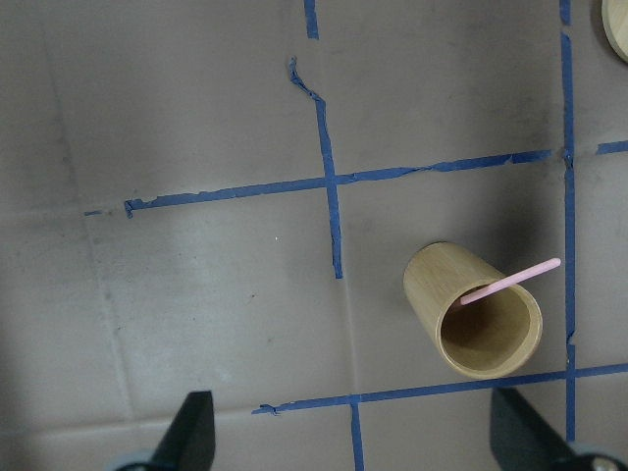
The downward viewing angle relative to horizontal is 78 deg.
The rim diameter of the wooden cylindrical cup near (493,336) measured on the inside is 2.9in.
